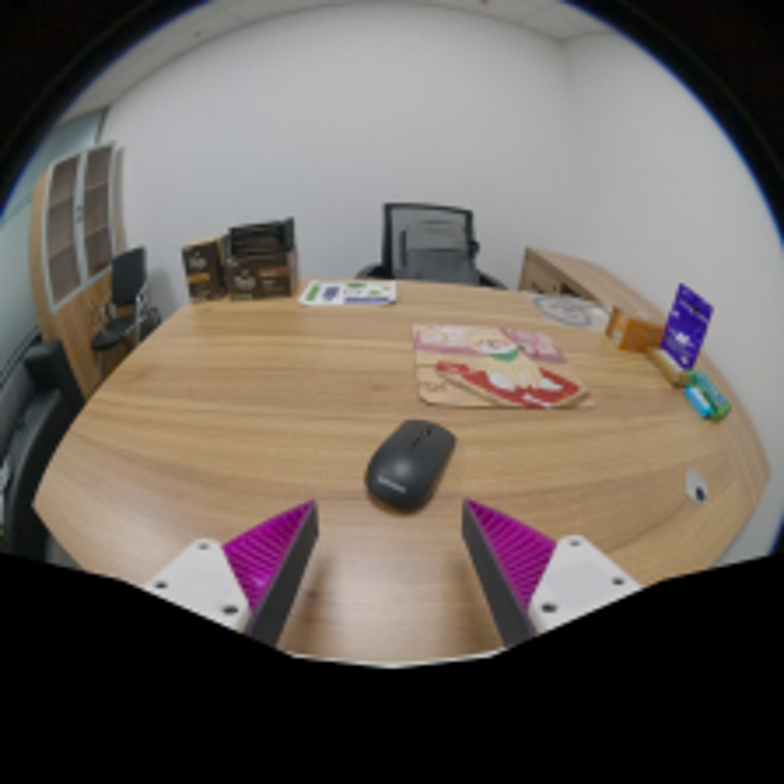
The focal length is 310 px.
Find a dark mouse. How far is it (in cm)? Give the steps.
Position in the image: (404, 470)
Edges: (380, 448), (437, 476)
Span in the image = sqrt((437 - 380)^2 + (476 - 448)^2) = 64 px
Actual span ≈ 5.4 cm
Distance from the camera = focal length * actual span / span in the image = 310 * 5.4 / 64 = 26.2 cm
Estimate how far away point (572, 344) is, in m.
0.51
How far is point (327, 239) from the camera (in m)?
1.65
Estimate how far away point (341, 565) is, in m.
0.21
